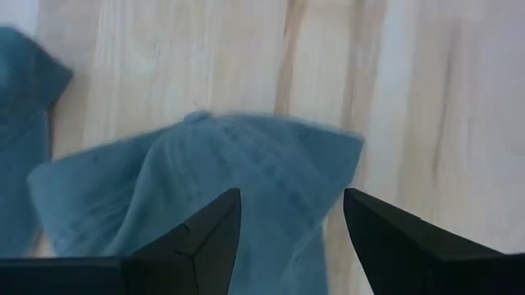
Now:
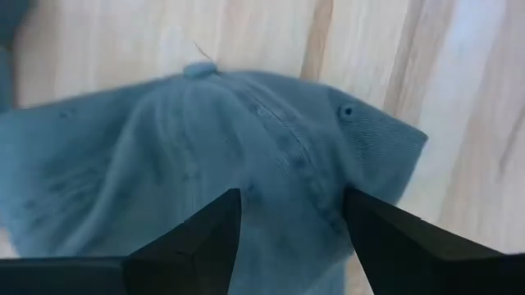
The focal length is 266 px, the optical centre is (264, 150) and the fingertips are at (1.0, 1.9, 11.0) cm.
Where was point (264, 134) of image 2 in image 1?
[244, 156]
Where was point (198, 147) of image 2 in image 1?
[197, 172]
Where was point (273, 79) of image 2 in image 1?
[252, 119]
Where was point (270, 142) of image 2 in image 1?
[249, 161]
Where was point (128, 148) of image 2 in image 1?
[146, 178]
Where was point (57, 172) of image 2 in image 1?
[93, 200]
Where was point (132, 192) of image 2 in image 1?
[150, 211]
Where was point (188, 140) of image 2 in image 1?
[190, 167]
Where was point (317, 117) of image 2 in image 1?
[283, 141]
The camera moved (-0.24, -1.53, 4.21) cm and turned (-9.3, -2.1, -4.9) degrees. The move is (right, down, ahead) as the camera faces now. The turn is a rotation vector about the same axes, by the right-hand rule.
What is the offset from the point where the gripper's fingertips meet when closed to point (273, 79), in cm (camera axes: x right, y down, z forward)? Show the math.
Match in image 1: (252, 119)
Lens distortion: small
With the camera's turn undone = (252, 119) rotated by (9.3, 2.1, 4.9) degrees = (266, 74)
Parallax in x = 266 - 273 = -7 px, too small to triangulate
Depth ≈ 13.7 cm
Right of the camera = (x - centre x) * depth / focal length = (273 - 264) * 13.7 / 266 = 0.5 cm
Down from the camera = (y - centre y) * depth / focal length = (79 - 150) * 13.7 / 266 = -3.7 cm
From the fingertips = (right, down, depth) - fingertips = (0.5, -3.7, 13.7) - (1.0, 1.9, 11.0) = (-0.5, -5.6, 2.7) cm
Is that point where the fingertips would close? no
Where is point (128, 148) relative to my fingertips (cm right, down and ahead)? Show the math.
Match in image 1: (146, 178)
Lens distortion: small
With the camera's turn undone = (146, 178) rotated by (9.3, 2.1, 4.9) degrees = (157, 125)
Parallax in x = 157 - 128 = 29 px
Pixels from centre = 157 - 264 = -107 px
Depth = (focal length * move right - pixels from centre * move ahead) / parallax = (266 * (-0.24) - (-107) * 4.21) / 29 = (-63.84 - (-450.47)) / 29 = 386.63 / 29 = 13.3 cm
Right of the camera = (x - centre x) * depth / focal length = (128 - 264) * 13.3 / 266 = -6.8 cm
Down from the camera = (y - centre y) * depth / focal length = (148 - 150) * 13.3 / 266 = -0.1 cm
From the fingertips = (right, down, depth) - fingertips = (-6.8, -0.1, 13.3) - (1.0, 1.9, 11.0) = (-7.8, -2.0, 2.3) cm
Is that point where the fingertips would close? no
